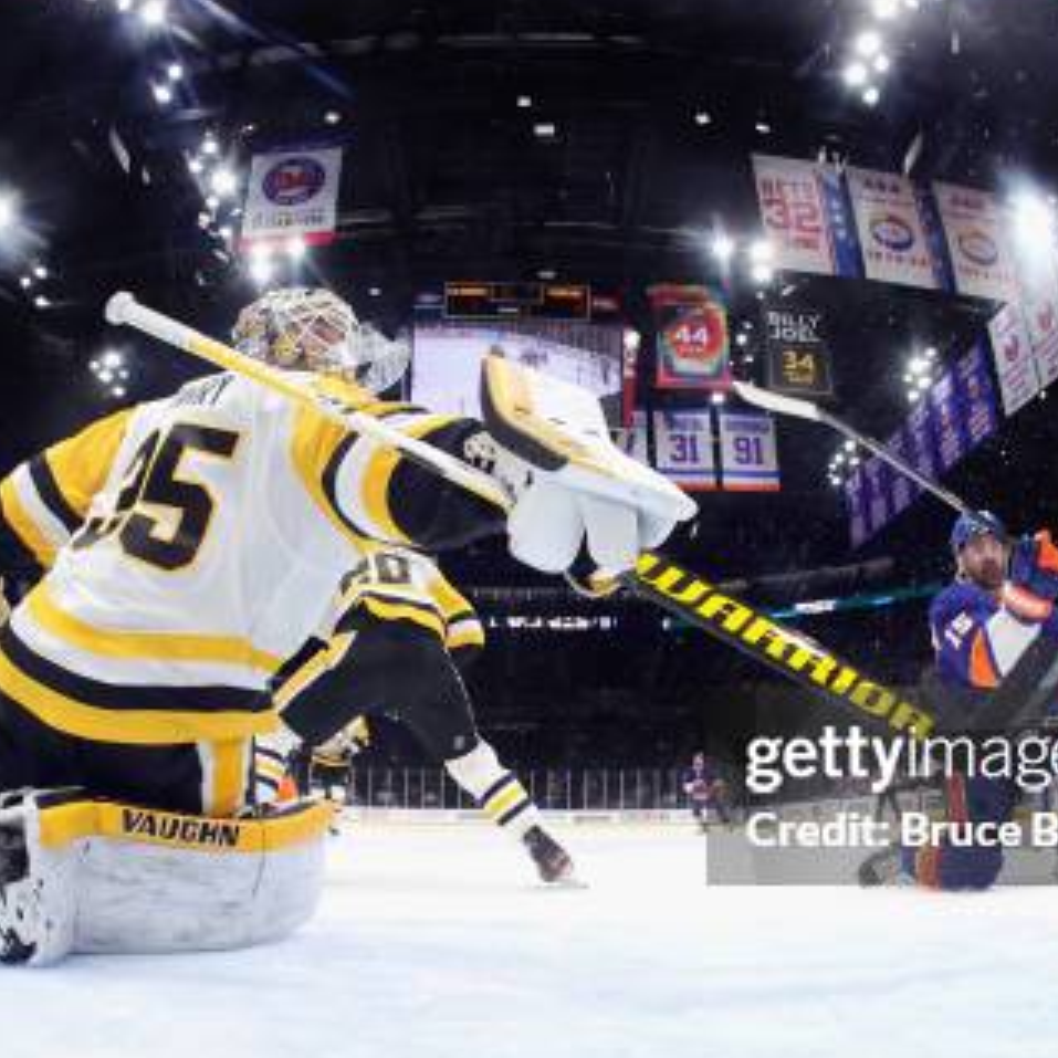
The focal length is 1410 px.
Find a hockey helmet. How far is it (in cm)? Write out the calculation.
Location: (300, 330)
Opposite edges: (237, 320), (356, 339)
Size in the image = √((356 - 237)² + (339 - 320)²) = 121 px
Real size ≈ 23.6 cm
Distance from the camera = focal length · real size / size in the image = 1410 · 23.6 / 121 = 275.0 cm
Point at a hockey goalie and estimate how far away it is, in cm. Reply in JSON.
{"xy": [177, 638], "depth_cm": 219.1}
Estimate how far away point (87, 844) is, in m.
2.020
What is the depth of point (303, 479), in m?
2.156
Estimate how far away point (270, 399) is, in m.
2.265
